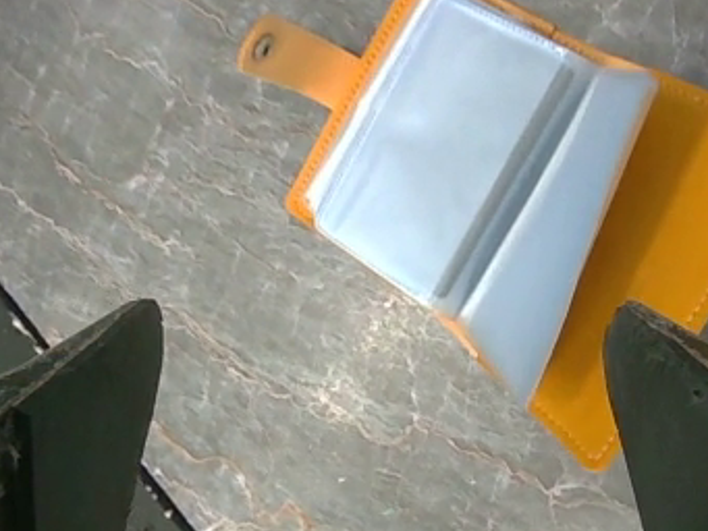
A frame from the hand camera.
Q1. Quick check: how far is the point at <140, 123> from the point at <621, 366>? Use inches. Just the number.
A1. 10.3

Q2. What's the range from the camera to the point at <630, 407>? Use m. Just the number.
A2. 0.134

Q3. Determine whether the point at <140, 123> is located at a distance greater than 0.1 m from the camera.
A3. Yes

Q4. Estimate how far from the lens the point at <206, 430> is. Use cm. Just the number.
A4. 32.8

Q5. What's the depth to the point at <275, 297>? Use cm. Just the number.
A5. 31.5

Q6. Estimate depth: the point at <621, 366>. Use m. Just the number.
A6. 0.137

